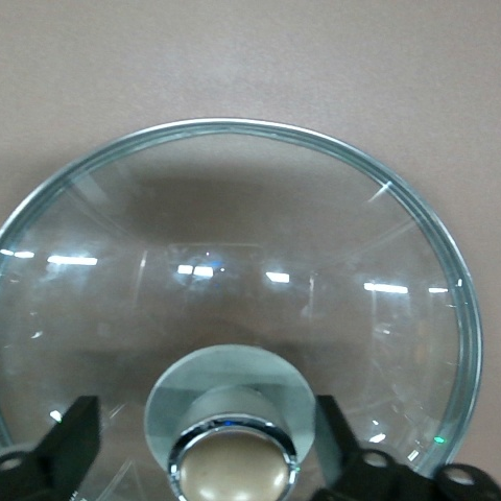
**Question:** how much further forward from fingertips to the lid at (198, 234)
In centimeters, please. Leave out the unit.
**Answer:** 2.0

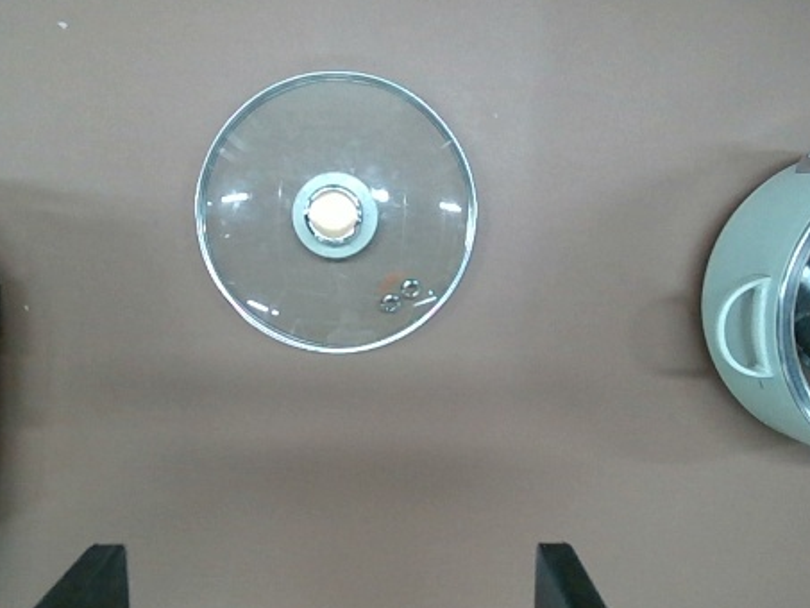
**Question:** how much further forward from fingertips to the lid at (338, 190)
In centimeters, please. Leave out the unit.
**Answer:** 41.1

